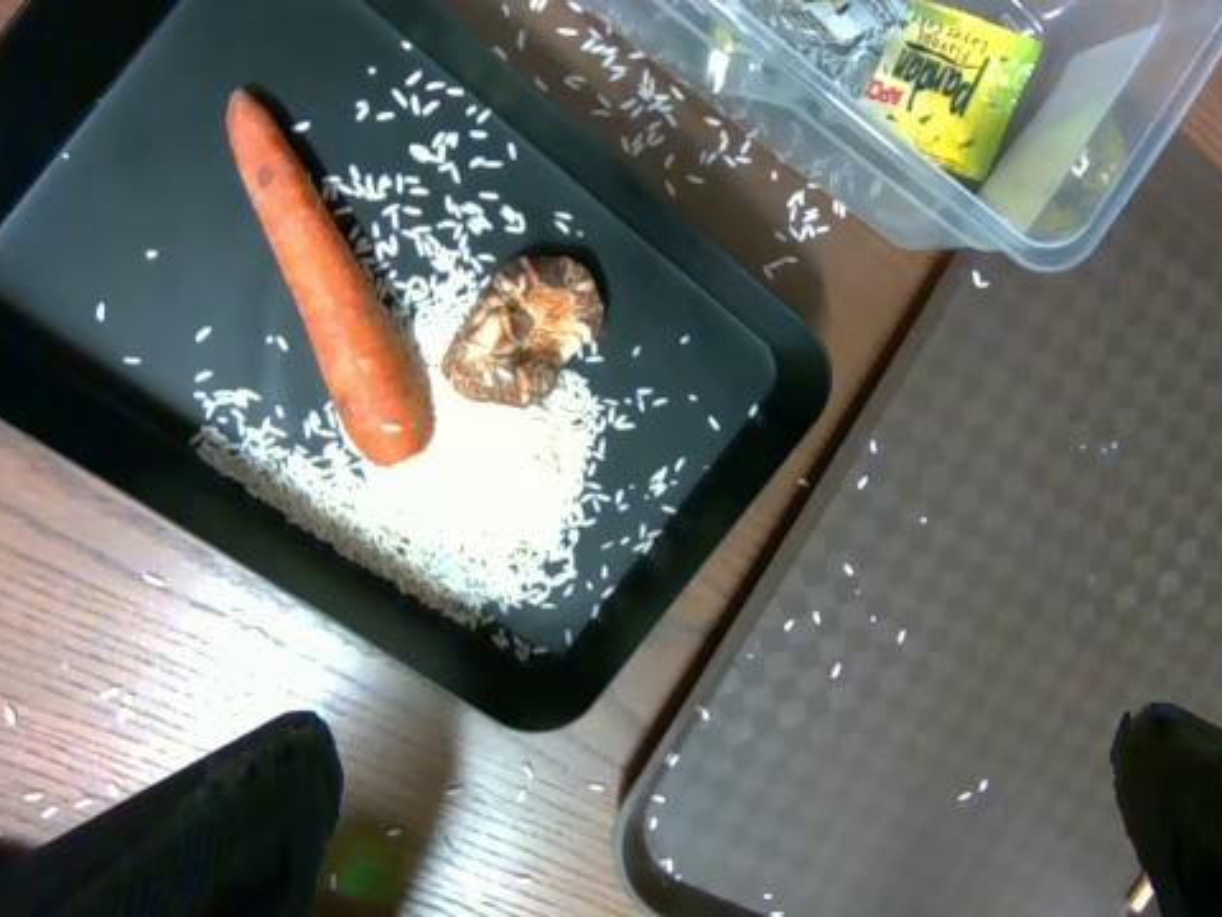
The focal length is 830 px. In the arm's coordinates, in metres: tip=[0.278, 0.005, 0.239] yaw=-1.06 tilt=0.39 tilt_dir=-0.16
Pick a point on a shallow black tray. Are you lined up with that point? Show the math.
Shallow black tray: pixel (87, 177)
Spot straight below the gripper: (574, 451)
Gap right in the picture ≈ -0.164 m
Gap up in the picture ≈ 0.099 m
Picture right, in the arm's axes = (cos(yaw), sin(yaw)) = (cos(-1.06), sin(-1.06)) = (0.489, -0.872)
Picture up, in the arm's axes = (-sin(yaw), cos(yaw)) = (0.872, 0.489)
Move = gap right * picture right + gap up * picture up = -0.164 * (0.489, -0.872) + 0.099 * (0.872, 0.489) = (0.006, 0.191) m
New position = tip + move = (0.278, 0.005) + (0.006, 0.191) = (0.284, 0.196) m
Length of the move = sqrt(0.006^2 + 0.191^2) = 0.191 m
Lined up (within 0.02 m)? 0.191 >= 0.02, so no
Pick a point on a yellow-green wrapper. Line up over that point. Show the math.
Yellow-green wrapper: pixel (950, 75)
Spot straight below the gripper: (574, 451)
Gap right in the picture ≈ 0.147 m
Gap up in the picture ≈ 0.150 m
Picture right, in the arm's axes = (cos(yaw), sin(yaw)) = (cos(-1.06), sin(-1.06)) = (0.489, -0.872)
Picture up, in the arm's axes = (-sin(yaw), cos(yaw)) = (0.872, 0.489)
Move = gap right * picture right + gap up * picture up = 0.147 * (0.489, -0.872) + 0.150 * (0.872, 0.489) = (0.203, -0.055) m
New position = tip + move = (0.278, 0.005) + (0.203, -0.055) = (0.481, -0.050) m
Length of the move = sqrt(0.203^2 + (-0.055)^2) = 0.210 m
Lined up before the move (within 0.02 m)? 0.210 >= 0.02, so no
